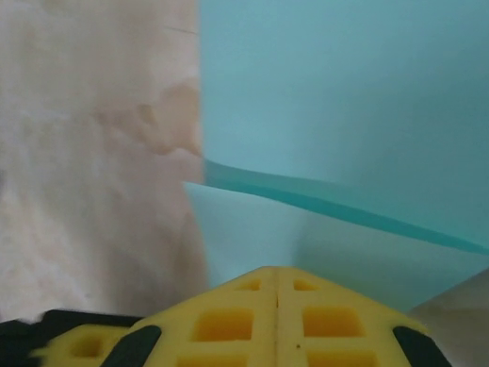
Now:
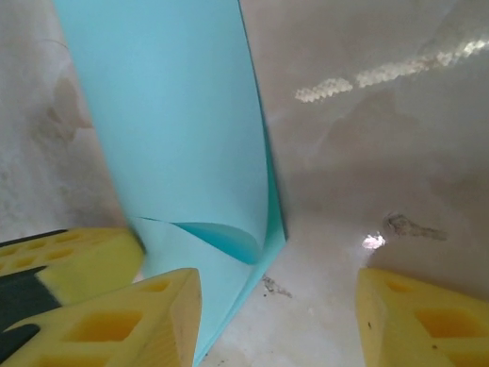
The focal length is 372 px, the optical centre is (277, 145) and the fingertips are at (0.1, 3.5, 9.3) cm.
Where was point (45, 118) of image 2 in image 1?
[132, 111]
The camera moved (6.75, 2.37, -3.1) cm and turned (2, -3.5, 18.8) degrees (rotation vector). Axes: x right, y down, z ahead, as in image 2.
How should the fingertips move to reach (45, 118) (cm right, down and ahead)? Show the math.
Match in image 1: (132, 111)
Lens distortion: small
With the camera's turn undone = (132, 111) rotated by (-2, 3.5, -18.8) degrees = (156, 168)
Disparity in x = 156 - 45 = 111 px
Pixels from centre = 156 - 277 = -121 px
Depth = (focal length · move right - pixels from centre · move ahead) / disparity = (372 · 6.75 - (-121) · (-3.1)) / 111 = (2511 - 375.1) / 111 = 2135.9 / 111 = 19.2 cm
Right of the camera ≈ -12.1 cm
Down from the camera ≈ -1.4 cm
From the fingertips = (right, down, depth) - fingertips = (-12.1, -1.4, 19.2) - (0.1, 3.5, 9.3) = (-12.2, -4.9, 9.9) cm
Would the fingertips close on that exact spot? no
